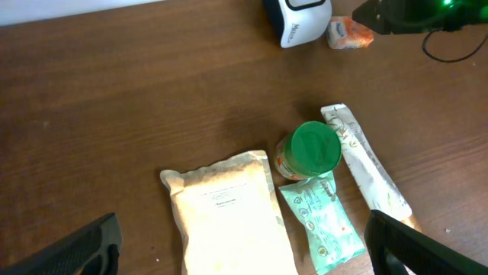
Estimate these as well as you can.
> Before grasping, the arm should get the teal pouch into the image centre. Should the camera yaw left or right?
right
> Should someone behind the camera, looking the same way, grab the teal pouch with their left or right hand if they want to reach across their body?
left
